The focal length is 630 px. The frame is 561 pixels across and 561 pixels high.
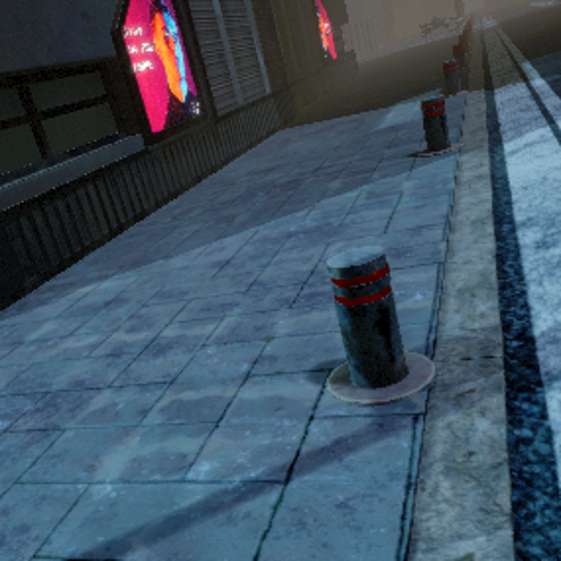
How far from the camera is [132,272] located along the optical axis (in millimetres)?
5621

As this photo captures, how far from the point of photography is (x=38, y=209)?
6.23 m

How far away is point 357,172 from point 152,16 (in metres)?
4.32

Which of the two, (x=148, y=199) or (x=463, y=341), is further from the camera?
(x=148, y=199)

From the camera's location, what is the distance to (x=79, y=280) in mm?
5862

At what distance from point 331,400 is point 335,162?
606 centimetres

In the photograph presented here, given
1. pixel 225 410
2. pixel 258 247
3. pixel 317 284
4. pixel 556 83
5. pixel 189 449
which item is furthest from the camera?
pixel 556 83

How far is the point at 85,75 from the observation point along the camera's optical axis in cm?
814

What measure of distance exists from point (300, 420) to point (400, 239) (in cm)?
230

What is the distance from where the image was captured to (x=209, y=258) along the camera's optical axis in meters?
5.39

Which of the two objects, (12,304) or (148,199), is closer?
(12,304)

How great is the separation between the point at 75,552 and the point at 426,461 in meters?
1.25

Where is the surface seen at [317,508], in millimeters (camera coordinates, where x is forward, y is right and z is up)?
(2014, 114, -746)

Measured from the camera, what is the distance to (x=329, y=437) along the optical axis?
7.85 ft

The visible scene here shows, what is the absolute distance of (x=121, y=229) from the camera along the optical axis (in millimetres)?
7654

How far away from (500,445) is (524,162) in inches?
173

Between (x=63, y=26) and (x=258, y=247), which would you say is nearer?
(x=258, y=247)

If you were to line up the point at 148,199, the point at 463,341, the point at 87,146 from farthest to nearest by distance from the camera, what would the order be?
1. the point at 148,199
2. the point at 87,146
3. the point at 463,341

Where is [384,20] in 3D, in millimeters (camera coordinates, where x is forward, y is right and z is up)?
(69053, 10012, 26050)

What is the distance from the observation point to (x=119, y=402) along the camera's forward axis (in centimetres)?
310

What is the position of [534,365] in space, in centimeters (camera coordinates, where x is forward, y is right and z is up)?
(274, 102, -36)

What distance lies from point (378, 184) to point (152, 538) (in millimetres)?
4966

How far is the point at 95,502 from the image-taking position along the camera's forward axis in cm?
230
